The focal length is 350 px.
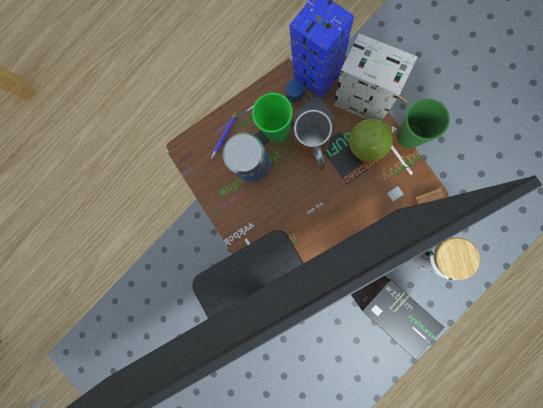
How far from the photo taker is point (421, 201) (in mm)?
650

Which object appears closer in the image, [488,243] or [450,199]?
[450,199]

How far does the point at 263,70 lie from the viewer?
5.438 feet

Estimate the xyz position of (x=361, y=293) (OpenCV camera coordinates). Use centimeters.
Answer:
(15.0, 14.9, 58.0)

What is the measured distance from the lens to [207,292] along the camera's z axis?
692mm

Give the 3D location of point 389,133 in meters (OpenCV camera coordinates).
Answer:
(0.213, -0.127, 0.627)

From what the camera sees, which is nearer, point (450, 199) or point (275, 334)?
point (275, 334)

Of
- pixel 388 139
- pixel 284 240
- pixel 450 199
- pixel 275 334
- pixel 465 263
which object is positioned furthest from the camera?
pixel 284 240

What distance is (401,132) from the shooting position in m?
0.635

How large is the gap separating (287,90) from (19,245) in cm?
169.8

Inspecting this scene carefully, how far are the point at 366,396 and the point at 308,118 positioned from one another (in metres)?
0.534

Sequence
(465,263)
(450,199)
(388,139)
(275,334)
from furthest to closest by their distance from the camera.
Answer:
(388,139) > (465,263) > (450,199) > (275,334)

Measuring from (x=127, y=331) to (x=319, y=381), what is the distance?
1.311 feet

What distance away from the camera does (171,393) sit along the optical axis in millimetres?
249

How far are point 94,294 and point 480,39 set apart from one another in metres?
1.762

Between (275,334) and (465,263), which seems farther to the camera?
(465,263)

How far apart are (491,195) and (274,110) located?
0.477 metres

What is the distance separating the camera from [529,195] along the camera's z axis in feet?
2.148

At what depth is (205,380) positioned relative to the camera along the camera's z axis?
27.13 inches

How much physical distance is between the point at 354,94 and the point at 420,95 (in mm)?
170

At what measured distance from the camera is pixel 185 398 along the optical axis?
69.0cm

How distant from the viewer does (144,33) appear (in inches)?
68.35

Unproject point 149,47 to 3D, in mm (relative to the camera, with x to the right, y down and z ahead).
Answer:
(-607, -776, 1727)
